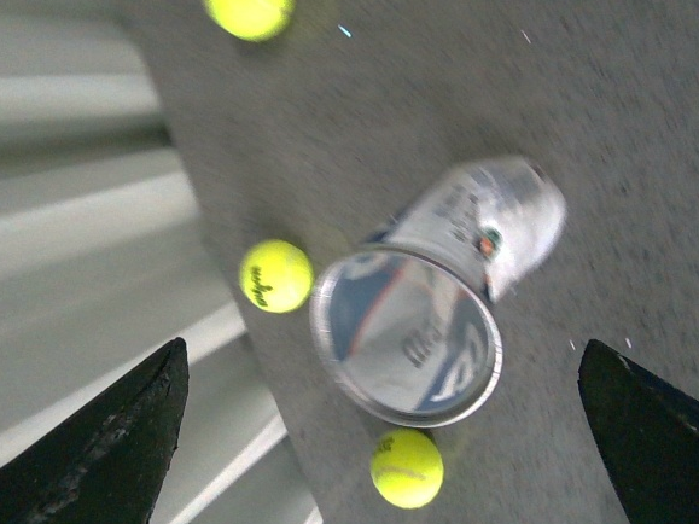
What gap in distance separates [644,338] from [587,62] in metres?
0.188

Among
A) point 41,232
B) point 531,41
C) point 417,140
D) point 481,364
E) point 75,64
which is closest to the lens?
point 481,364

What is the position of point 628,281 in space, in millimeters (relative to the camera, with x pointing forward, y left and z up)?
(328, -188, -13)

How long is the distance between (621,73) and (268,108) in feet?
0.959

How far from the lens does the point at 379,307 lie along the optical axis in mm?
203

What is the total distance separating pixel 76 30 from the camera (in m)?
0.484

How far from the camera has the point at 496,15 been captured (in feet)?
1.063

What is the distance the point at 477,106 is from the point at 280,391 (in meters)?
0.398

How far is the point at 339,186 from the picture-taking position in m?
0.438

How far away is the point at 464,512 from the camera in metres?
0.479

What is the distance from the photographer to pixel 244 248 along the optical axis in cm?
53.8

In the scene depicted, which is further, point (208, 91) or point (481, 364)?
point (208, 91)

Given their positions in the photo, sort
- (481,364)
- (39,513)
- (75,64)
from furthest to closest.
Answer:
1. (75,64)
2. (481,364)
3. (39,513)

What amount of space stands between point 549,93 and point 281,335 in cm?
36.7

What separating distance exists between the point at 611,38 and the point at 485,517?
16.48 inches

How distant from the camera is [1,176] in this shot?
41.1 centimetres

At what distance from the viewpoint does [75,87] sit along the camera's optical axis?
454mm

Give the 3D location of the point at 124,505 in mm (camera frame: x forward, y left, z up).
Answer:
(76, 36, -39)

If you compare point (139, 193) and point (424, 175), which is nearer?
point (424, 175)

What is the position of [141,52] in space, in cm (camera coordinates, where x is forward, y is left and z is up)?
(53.2, 23.5, 23.7)

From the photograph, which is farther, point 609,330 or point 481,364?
point 609,330

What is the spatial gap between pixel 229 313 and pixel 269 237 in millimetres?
122

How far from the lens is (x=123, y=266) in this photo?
0.498 m
